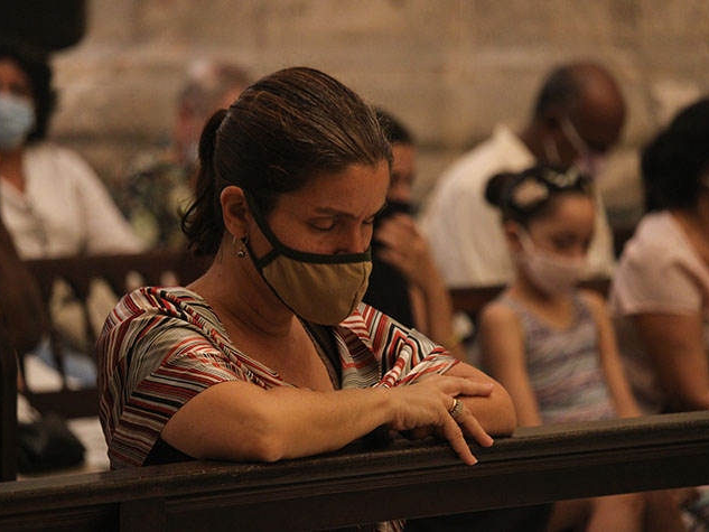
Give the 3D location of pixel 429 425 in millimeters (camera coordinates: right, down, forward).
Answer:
(113, 240, 3610)

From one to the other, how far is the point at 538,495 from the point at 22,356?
14.9 ft

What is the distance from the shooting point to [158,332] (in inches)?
143

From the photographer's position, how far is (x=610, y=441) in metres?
3.73

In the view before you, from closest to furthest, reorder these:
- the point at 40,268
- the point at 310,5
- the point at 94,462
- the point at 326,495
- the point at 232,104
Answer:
the point at 326,495 < the point at 232,104 < the point at 94,462 < the point at 40,268 < the point at 310,5

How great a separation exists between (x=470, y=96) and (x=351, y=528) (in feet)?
40.7

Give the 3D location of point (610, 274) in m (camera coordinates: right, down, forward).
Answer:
(1.30, 0.05, 12.10)

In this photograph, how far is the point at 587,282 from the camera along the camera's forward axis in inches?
390

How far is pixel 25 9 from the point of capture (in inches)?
567

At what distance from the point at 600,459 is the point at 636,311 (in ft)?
13.2

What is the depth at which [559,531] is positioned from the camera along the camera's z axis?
574 cm

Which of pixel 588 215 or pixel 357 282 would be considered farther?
pixel 588 215

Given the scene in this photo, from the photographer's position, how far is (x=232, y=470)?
125 inches

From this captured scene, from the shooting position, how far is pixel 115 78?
15467mm

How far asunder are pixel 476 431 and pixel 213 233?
800 millimetres

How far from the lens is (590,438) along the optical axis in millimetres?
3686

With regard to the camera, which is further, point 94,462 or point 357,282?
point 94,462

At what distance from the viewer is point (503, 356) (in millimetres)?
6934

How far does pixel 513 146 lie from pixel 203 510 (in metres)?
9.31

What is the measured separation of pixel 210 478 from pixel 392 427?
0.48 m

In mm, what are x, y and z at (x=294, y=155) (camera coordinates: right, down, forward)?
(-93, -171, 3693)

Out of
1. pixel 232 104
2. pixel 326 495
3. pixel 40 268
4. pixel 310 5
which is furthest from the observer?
pixel 310 5

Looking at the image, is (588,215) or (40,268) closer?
(588,215)
